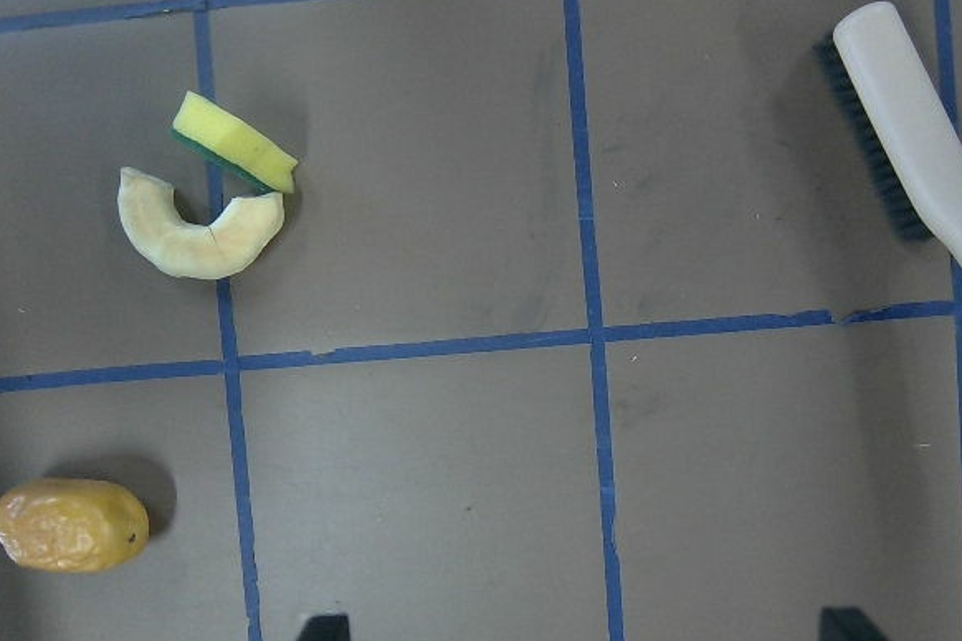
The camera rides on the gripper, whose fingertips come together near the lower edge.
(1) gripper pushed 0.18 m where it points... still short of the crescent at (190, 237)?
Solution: yep
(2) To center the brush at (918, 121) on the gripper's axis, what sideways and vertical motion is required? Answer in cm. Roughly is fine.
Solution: 21 cm to the right and 16 cm up
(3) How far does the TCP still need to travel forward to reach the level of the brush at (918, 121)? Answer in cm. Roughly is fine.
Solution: 30 cm
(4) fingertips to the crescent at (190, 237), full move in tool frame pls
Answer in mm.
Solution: 222 mm to the left, 97 mm up and 327 mm forward
